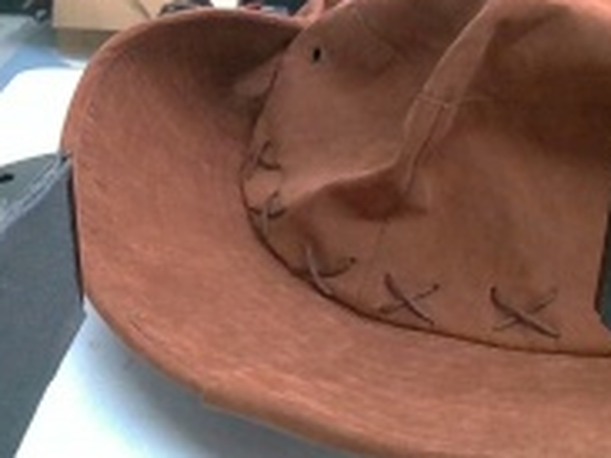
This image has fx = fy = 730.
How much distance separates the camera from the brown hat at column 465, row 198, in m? 0.257
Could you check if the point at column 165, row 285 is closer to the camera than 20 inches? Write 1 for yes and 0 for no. 1
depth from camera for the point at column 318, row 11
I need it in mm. 352
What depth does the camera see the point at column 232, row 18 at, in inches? 11.8
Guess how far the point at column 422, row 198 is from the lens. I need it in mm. 258
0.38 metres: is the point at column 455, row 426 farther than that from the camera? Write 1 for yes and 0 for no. 0
